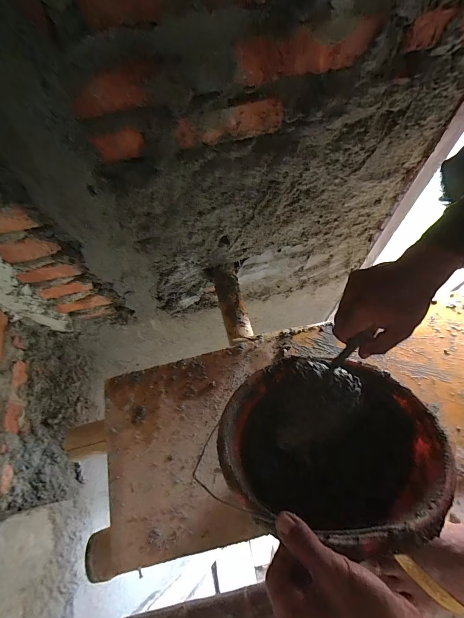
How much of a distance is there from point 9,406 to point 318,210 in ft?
2.52

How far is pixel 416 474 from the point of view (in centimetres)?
34.8

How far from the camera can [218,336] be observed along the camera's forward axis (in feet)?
3.60

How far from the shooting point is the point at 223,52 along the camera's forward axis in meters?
0.33

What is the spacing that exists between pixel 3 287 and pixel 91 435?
1.141 feet

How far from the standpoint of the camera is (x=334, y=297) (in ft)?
3.35

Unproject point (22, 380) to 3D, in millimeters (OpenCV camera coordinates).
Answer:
(-478, 164, 667)

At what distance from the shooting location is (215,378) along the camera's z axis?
1.790ft

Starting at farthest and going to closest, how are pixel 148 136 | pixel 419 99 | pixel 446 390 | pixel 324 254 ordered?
pixel 324 254, pixel 446 390, pixel 419 99, pixel 148 136

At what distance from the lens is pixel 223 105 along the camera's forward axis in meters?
0.39

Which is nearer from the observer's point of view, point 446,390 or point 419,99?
point 419,99

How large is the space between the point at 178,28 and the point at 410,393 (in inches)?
19.64

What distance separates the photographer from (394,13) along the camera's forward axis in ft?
1.12

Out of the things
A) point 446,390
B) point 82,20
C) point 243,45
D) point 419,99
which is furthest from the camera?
point 446,390

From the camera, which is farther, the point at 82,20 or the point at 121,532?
the point at 121,532

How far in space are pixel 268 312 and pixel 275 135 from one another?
0.66 m

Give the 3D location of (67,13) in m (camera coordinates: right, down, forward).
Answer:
(-0.157, -0.283, 0.279)

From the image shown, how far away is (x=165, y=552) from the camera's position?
0.44 m

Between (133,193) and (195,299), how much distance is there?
1.252ft

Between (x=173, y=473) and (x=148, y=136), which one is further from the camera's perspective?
(x=173, y=473)

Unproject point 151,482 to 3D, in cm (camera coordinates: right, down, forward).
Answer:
(-13.1, 28.2, 47.5)

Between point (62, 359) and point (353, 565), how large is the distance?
0.80 m

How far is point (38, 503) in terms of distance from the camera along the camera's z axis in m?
0.62
